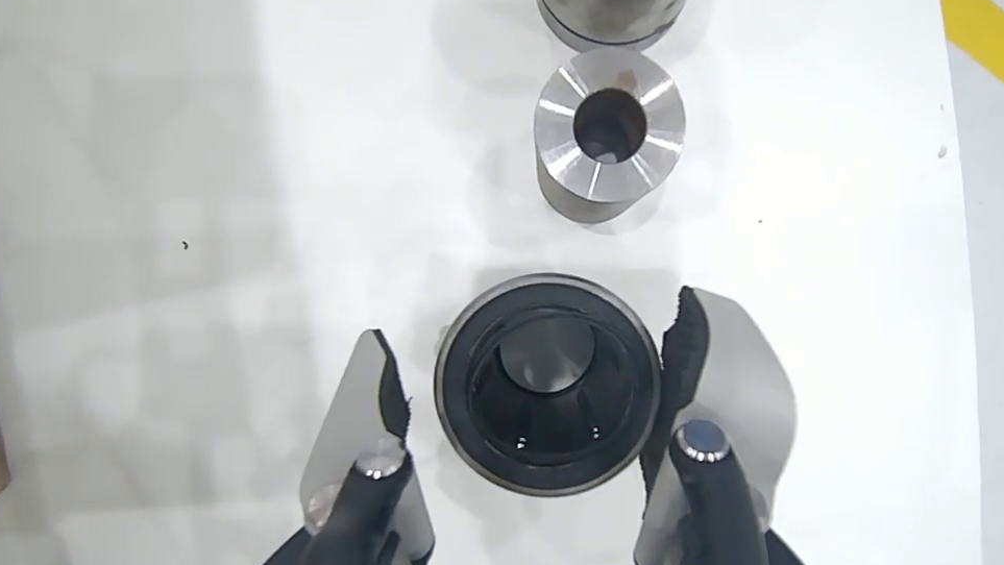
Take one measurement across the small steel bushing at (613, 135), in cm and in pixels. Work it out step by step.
True size: about 3.7 cm
Edges: (534, 135), (684, 135)
Size in the image = 684 - 534 = 150 px
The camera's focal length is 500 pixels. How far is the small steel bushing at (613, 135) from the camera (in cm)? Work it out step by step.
Depth = focal length * true size / size in the image = 500 * 3.7 / 150 = 12.3 cm
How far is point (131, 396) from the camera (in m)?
0.180
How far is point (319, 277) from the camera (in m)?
0.176
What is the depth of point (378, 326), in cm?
17.7
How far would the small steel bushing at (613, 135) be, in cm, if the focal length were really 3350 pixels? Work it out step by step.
Depth = focal length * true size / size in the image = 3350 * 3.7 / 150 = 82.6 cm
